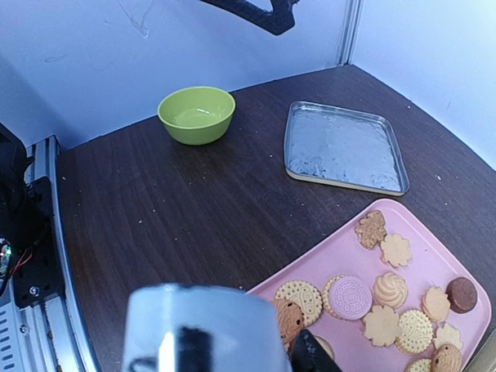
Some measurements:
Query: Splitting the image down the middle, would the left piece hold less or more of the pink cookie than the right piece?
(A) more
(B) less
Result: B
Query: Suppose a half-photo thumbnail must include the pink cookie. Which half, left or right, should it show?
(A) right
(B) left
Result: A
